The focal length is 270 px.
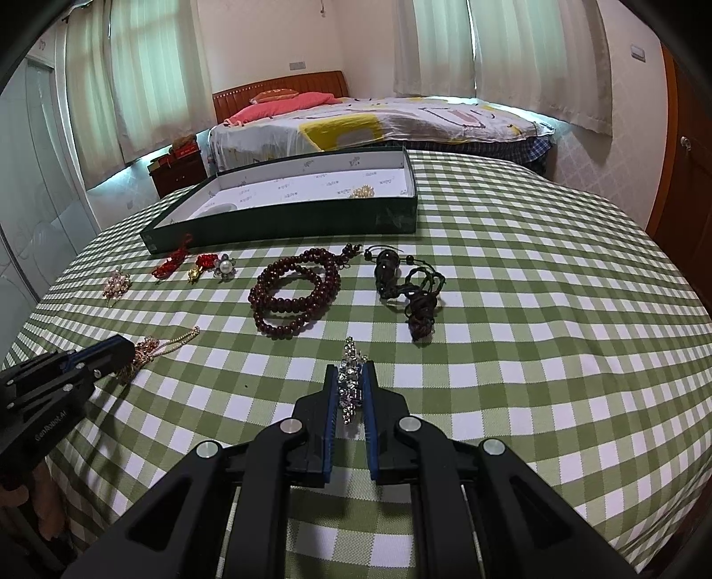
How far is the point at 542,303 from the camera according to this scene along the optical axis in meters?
0.157

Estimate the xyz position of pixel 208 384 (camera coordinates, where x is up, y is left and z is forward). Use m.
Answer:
(-0.047, 0.084, 0.144)

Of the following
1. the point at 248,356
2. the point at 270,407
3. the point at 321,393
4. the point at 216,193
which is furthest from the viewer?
the point at 216,193

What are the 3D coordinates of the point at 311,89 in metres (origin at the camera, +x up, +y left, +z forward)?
(2.212, 0.379, 2.123)

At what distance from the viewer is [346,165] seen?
15.20 inches

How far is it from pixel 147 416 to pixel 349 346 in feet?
0.450

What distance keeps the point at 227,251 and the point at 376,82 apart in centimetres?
268.2

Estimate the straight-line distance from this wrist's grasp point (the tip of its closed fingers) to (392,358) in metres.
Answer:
0.029

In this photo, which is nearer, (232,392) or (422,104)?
(232,392)

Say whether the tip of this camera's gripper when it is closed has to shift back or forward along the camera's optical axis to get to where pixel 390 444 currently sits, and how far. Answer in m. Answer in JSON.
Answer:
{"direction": "back", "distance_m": 0.056}

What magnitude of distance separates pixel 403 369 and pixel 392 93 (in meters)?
2.610

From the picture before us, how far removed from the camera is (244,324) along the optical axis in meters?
0.178

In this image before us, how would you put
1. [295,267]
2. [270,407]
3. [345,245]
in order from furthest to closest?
1. [345,245]
2. [295,267]
3. [270,407]

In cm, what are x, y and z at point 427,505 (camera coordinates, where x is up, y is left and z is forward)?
(-4.7, -1.8, 4.9)

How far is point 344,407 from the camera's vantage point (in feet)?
0.395

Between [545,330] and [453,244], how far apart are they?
0.357ft

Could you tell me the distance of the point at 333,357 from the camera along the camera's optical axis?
0.151 meters

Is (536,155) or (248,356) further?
(536,155)

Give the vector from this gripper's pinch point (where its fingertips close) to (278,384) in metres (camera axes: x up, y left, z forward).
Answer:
(-0.006, 0.039, 0.012)

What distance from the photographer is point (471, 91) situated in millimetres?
1244

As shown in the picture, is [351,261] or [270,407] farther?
[351,261]

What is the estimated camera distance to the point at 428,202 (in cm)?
28.4

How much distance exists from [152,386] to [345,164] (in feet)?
1.272

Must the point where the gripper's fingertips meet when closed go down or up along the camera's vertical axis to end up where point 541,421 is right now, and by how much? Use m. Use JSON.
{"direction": "down", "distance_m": 0.021}

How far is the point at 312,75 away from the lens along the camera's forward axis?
2039 millimetres

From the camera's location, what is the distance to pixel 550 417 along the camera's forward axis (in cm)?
10.2

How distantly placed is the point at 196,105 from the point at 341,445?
8.879 ft
